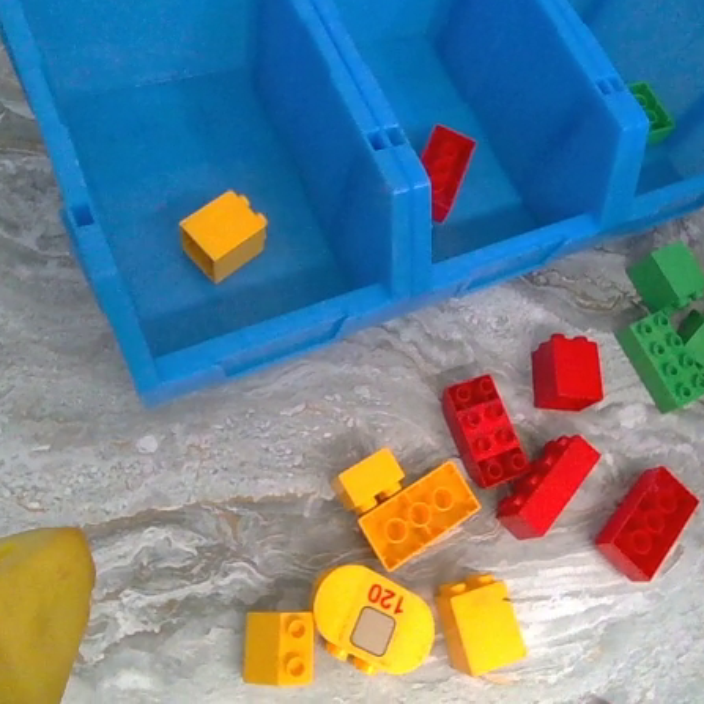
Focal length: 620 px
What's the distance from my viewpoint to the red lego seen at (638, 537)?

Roughly 36 centimetres

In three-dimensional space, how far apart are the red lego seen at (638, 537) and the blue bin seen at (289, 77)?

Roughly 35 centimetres

